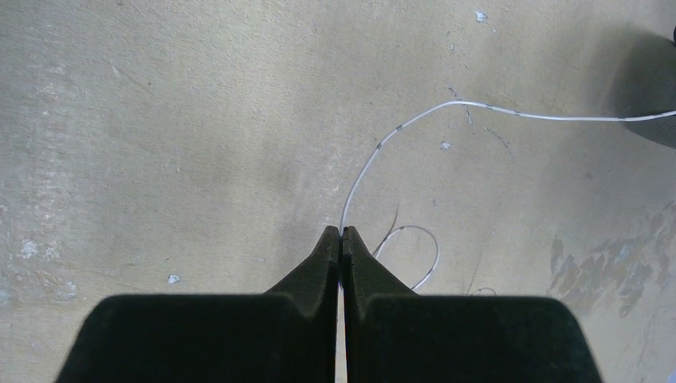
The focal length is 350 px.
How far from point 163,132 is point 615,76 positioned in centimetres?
28.4

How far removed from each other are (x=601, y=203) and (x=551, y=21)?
0.158 m

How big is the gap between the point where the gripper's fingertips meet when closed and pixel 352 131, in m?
0.059

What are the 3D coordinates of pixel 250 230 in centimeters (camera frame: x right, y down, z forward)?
(-4.9, 1.7, 18.0)

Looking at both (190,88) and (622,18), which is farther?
(622,18)

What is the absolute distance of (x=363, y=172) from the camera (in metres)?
0.192

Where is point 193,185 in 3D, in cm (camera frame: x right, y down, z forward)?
(-7.1, -0.6, 16.3)

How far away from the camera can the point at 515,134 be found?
0.221 m

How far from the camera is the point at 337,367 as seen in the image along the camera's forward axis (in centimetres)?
7.1

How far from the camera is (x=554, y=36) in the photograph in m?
0.207

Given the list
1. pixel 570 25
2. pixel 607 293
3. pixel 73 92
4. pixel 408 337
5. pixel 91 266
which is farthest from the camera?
pixel 607 293

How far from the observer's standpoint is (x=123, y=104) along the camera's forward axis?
14.2cm

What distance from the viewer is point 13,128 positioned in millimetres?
133

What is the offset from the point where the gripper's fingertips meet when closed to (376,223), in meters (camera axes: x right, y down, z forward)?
(0.021, 0.001, 0.057)

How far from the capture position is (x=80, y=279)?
0.521ft

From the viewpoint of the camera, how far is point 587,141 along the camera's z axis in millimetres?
247

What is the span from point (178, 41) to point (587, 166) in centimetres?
27.7

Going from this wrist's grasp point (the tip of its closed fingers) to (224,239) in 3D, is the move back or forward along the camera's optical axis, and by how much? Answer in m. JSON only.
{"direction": "forward", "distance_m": 0.027}

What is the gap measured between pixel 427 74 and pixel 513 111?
0.068 metres

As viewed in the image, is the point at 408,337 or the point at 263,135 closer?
the point at 408,337

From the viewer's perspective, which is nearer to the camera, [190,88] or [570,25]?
[190,88]

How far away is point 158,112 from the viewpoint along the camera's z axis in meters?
0.148

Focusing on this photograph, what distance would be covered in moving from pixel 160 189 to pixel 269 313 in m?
0.148

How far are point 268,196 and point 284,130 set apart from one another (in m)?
0.035

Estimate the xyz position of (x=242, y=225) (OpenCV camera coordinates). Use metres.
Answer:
(-0.052, 0.014, 0.178)

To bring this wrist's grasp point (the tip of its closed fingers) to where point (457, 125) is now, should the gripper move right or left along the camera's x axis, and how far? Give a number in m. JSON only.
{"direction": "right", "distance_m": 0.068}

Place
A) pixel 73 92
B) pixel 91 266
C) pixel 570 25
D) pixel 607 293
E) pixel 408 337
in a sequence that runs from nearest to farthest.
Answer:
pixel 408 337 → pixel 73 92 → pixel 91 266 → pixel 570 25 → pixel 607 293
